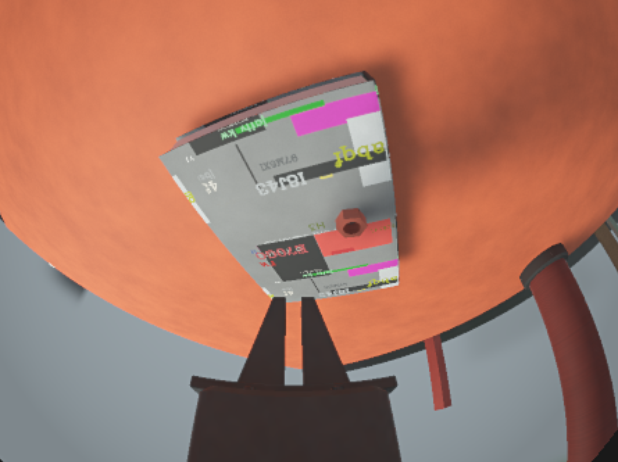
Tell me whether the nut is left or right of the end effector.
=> In this image, the nut sits on the gripper's right.
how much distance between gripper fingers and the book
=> The distance separating the book from the fingertips is 67 mm.
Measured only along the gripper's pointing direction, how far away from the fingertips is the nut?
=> Moving straight along its axis, the tool tip reaches the level of the nut after 33 mm.
